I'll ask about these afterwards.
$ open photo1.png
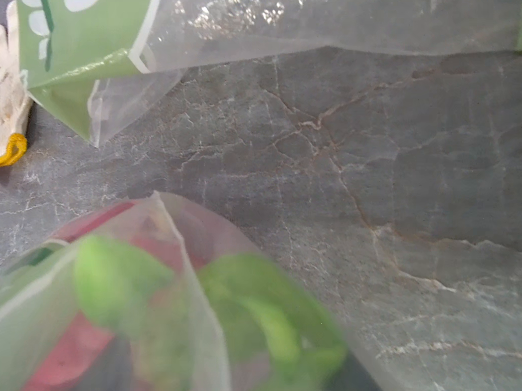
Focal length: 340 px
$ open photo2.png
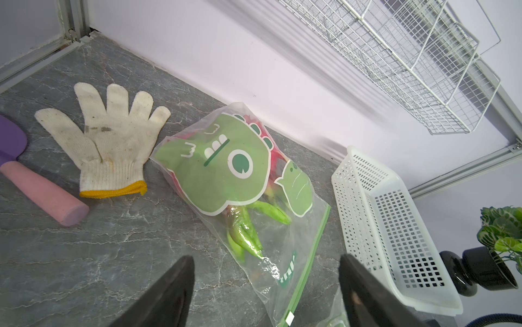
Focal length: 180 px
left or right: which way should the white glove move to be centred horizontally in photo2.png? Right.
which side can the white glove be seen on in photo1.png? Left.
